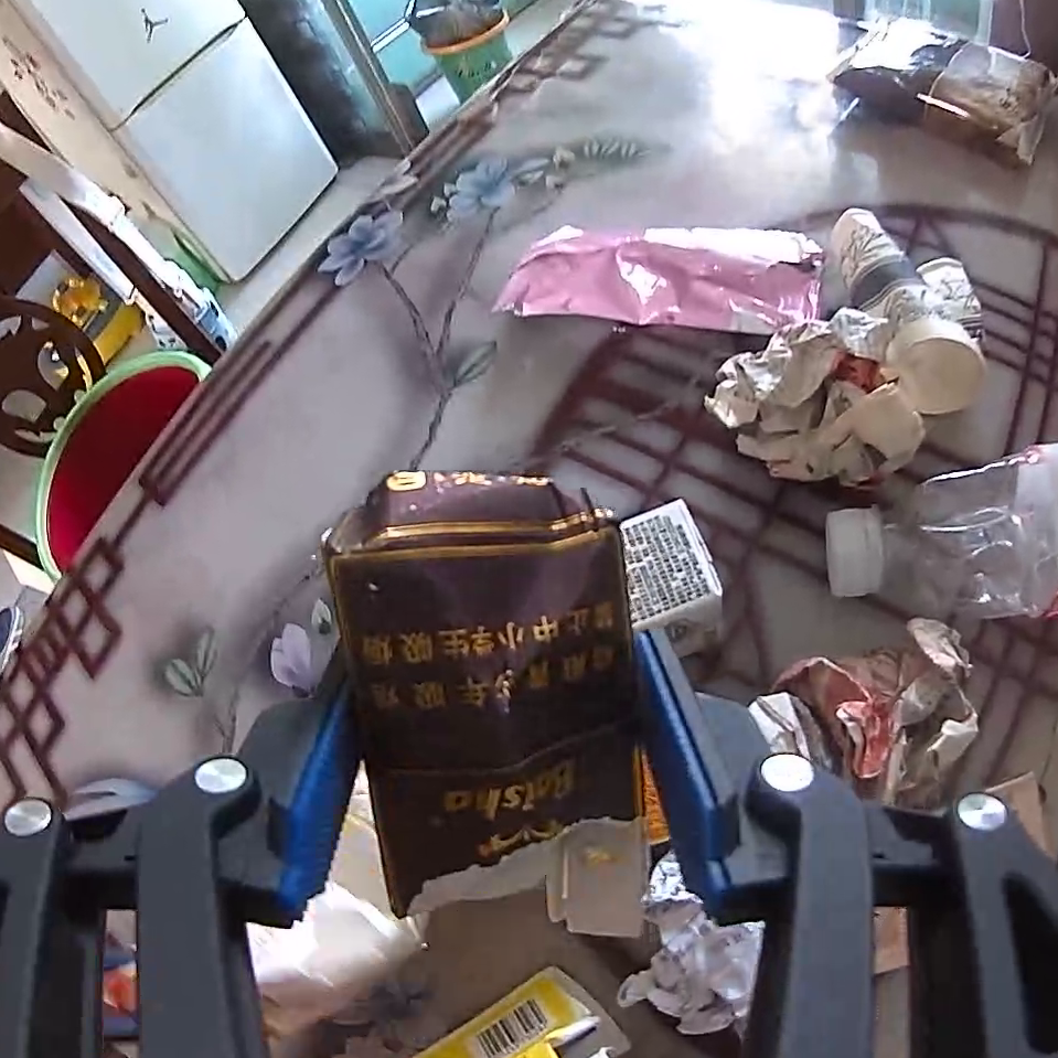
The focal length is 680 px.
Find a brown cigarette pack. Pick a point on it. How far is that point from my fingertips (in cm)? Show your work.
Where the fingertips would meet: pixel (511, 660), depth ≈ 12.9 cm
Brown cigarette pack: pixel (494, 652), depth ≈ 9.6 cm
Forward = object depth - fingertip depth = 9.6 - 12.9 = -3.3 cm
Right of the fingertips ≈ -0.3 cm
Down from the fingertips ≈ -1.1 cm
Distance = sqrt(forward^2 + right^2 + down^2) = sqrt((-3.3)^2 + (-0.3)^2 + (-1.1)^2) = 3.5 cm
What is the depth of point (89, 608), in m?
0.356
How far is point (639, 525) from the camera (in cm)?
22.2
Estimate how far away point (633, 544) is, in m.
0.220
